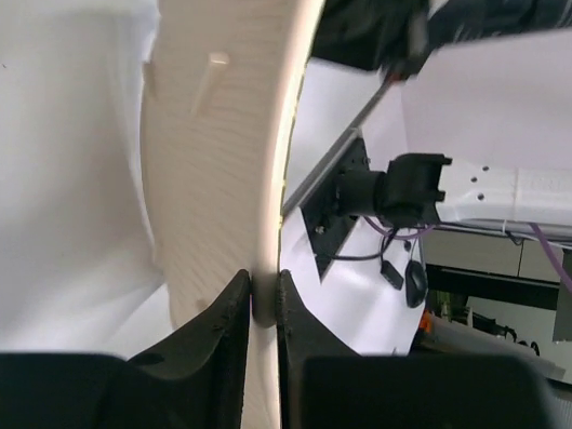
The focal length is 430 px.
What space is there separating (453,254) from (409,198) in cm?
321.3

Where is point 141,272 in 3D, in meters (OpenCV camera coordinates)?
(-0.113, 0.045, 0.327)

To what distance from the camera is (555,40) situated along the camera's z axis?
618 mm

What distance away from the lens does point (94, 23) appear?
0.280 metres

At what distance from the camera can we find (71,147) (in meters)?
0.273

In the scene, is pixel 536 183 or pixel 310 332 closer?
pixel 310 332

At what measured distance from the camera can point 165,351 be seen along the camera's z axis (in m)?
0.078

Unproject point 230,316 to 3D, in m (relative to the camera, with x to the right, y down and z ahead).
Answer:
(-0.013, 0.024, 0.100)

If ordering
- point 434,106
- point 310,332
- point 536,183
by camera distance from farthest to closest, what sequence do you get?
point 434,106
point 536,183
point 310,332

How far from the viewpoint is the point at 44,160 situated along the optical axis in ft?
0.849

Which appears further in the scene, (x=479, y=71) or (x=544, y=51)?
(x=479, y=71)

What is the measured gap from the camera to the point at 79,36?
10.71 inches

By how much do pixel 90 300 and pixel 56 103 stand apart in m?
0.133

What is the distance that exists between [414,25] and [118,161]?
212mm

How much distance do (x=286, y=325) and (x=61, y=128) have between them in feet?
0.779

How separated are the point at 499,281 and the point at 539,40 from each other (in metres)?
3.020

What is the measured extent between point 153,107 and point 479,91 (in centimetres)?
61.5

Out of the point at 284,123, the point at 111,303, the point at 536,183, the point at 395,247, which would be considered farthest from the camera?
the point at 395,247

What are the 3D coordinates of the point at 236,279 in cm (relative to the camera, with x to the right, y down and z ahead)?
(-1.5, 2.0, 13.1)

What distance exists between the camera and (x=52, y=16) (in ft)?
0.843

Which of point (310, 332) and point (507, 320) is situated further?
point (507, 320)

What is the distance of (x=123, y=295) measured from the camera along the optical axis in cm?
31.4

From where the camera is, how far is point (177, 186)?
0.731 ft
